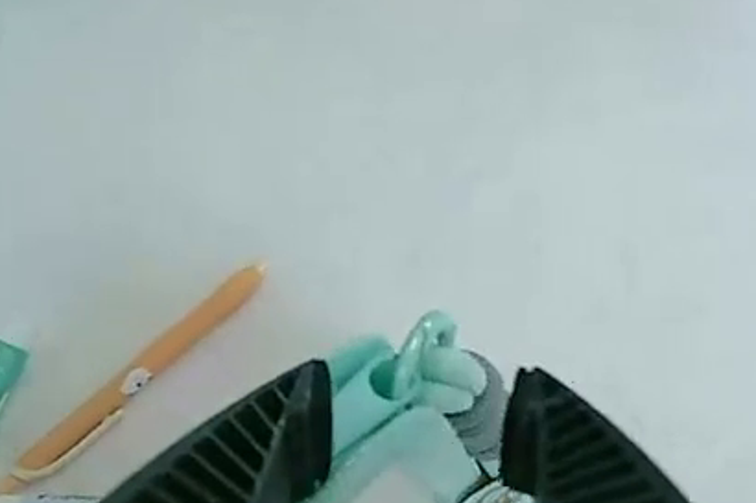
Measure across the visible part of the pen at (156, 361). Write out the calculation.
Real span: about 14.0 cm
Edge pixels: (5, 493), (264, 268)
Apparent span = sqrt((264 - 5)^2 + (493 - 268)^2) = 343 px
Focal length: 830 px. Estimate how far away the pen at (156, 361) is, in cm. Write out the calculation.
Depth = focal length * real span / apparent span = 830 * 14.0 / 343 = 33.9 cm
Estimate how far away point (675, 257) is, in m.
0.352
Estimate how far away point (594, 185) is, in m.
0.369
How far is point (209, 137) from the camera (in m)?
0.398
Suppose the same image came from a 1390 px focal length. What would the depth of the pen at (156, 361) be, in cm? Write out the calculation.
Depth = focal length * real span / apparent span = 1390 * 14.0 / 343 = 56.7 cm
